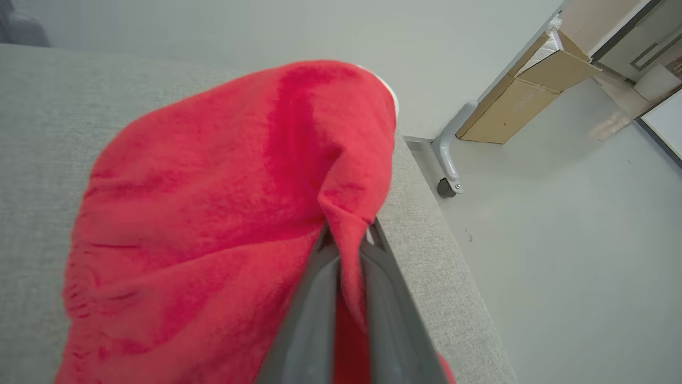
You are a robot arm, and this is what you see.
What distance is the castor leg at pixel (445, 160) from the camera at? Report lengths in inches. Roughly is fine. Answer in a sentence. From where the picture was taken, the castor leg at pixel (445, 160) is about 34 in away.
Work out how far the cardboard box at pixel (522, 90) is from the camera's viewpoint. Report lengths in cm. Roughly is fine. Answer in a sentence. From where the picture was taken, the cardboard box at pixel (522, 90) is about 92 cm away.
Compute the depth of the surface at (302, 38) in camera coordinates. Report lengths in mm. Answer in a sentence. In camera coordinates, the surface at (302, 38) has a depth of 509 mm.
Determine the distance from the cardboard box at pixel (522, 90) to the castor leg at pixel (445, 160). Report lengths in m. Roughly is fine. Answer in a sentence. The cardboard box at pixel (522, 90) and the castor leg at pixel (445, 160) are 0.40 m apart.
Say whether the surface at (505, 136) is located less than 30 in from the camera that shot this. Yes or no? No
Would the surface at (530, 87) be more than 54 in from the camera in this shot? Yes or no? No
